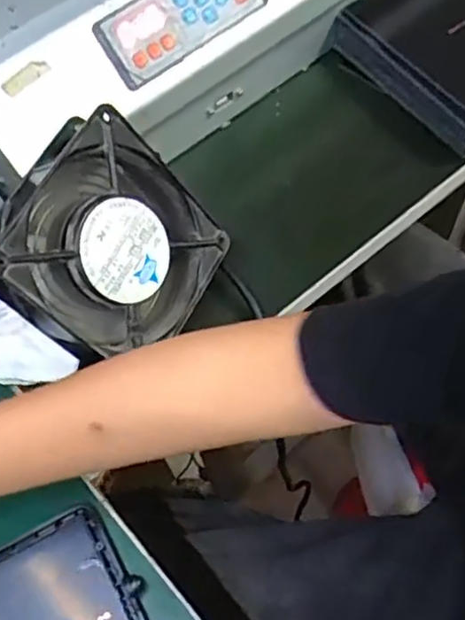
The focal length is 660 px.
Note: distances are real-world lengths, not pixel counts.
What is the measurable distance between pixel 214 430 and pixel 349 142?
0.905 feet

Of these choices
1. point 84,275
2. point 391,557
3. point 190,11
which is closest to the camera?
point 84,275

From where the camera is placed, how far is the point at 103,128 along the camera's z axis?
1.261ft

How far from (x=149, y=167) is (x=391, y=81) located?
21.1 cm

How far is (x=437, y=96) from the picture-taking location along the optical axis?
0.482m

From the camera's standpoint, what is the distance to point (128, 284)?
0.392m

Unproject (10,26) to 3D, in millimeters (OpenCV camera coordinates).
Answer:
(-134, -170, 419)

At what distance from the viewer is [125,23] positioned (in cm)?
41.7

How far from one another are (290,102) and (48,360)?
279mm

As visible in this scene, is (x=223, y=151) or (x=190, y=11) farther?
(x=223, y=151)

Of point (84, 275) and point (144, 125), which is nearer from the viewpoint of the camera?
point (84, 275)

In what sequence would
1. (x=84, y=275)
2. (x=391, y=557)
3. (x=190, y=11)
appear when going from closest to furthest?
1. (x=84, y=275)
2. (x=190, y=11)
3. (x=391, y=557)

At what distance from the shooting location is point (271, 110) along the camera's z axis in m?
0.534

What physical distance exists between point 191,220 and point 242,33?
130mm

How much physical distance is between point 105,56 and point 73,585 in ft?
1.055

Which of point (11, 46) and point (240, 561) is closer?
point (11, 46)

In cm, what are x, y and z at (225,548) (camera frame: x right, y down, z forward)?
(-0.6, 18.9, 50.7)

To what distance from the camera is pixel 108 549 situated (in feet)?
1.258

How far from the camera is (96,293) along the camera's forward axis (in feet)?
1.246

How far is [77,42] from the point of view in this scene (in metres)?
0.416

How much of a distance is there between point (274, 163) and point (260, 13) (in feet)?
0.334

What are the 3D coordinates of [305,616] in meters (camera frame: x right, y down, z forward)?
(0.053, 0.225, 0.464)

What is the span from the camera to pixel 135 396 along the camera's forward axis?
0.322 metres
